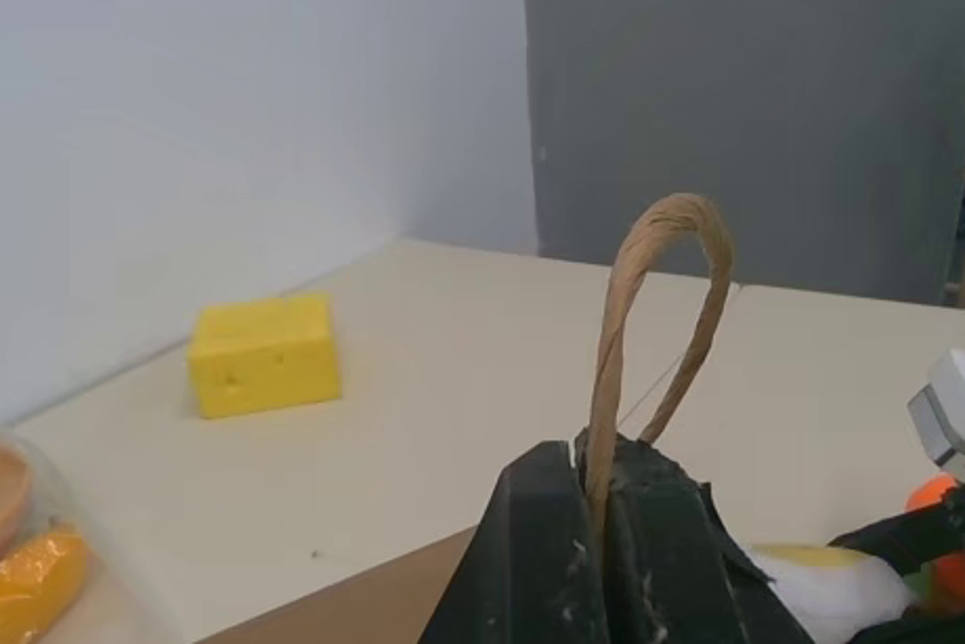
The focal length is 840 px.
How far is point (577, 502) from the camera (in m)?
0.07
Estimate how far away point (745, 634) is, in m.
0.06
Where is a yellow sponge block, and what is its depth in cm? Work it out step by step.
Position in the image: (263, 355)
Opposite edges: (188, 365), (334, 344)
Apparent size = √((334 − 188)² + (365 − 344)²) = 148 px
Physical size ≈ 10.6 cm
Depth = focal length × physical size ÷ apparent size = 840 × 10.6 ÷ 148 = 60.2 cm
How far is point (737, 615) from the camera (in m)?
0.06
